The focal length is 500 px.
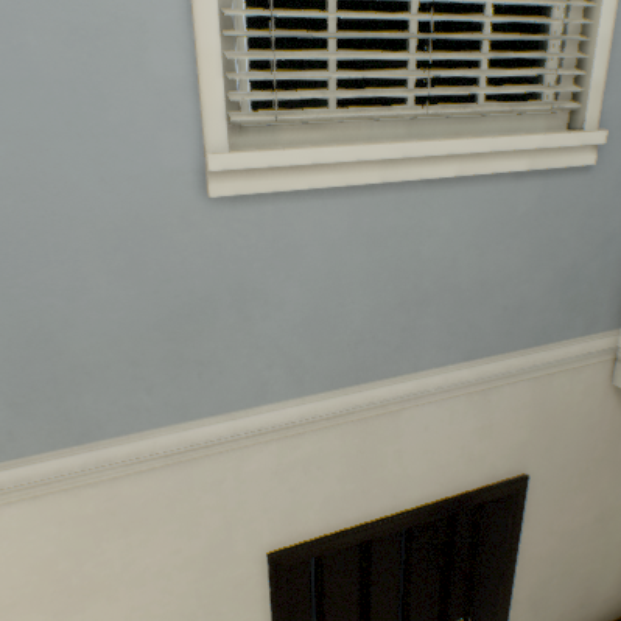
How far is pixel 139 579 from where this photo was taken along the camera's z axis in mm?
1662

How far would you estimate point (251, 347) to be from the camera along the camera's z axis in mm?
1502

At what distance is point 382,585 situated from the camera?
7.66 feet

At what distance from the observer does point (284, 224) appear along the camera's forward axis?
1.40 metres

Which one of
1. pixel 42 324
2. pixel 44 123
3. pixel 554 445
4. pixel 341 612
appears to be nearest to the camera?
pixel 44 123

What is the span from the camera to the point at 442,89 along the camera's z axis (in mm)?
1453

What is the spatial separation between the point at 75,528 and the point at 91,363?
538 mm

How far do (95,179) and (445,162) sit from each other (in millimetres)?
985

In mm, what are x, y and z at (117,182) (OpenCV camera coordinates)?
(-480, -321, 1205)

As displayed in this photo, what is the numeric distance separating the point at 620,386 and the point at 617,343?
18 cm

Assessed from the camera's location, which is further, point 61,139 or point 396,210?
point 396,210

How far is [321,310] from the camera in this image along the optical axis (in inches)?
60.6

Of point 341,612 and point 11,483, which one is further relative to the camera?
point 341,612

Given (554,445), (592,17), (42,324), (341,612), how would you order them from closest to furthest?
(42,324)
(592,17)
(554,445)
(341,612)

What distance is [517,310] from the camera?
1.82 meters

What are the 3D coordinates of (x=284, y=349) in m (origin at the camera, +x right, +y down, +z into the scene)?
(-0.08, 0.11, 1.54)

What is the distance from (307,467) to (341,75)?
4.10ft

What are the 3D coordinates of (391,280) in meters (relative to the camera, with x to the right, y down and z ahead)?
(0.26, -0.10, 1.59)

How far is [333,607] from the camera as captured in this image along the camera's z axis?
2.27 m

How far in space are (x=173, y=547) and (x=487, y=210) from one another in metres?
1.50

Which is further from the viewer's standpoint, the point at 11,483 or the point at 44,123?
the point at 11,483

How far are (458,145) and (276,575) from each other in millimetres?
1576

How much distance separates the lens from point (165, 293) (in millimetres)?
1350
